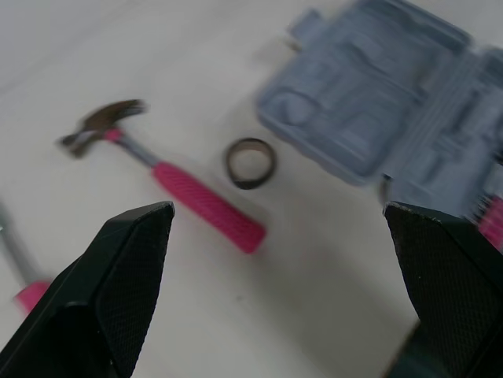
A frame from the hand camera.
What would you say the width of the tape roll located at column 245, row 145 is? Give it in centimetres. 4.2 centimetres
